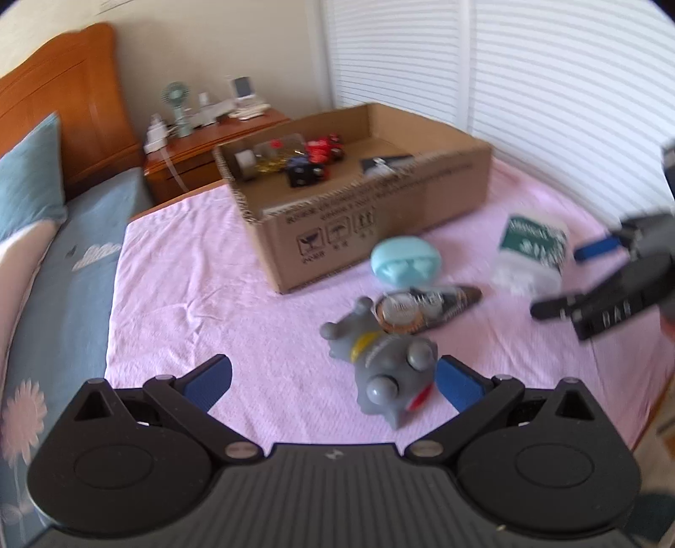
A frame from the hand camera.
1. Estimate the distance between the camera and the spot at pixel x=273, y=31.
approximately 94.2 centimetres
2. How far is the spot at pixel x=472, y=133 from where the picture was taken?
approximately 63.6 centimetres
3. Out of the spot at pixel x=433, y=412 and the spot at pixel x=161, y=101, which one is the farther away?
the spot at pixel x=161, y=101
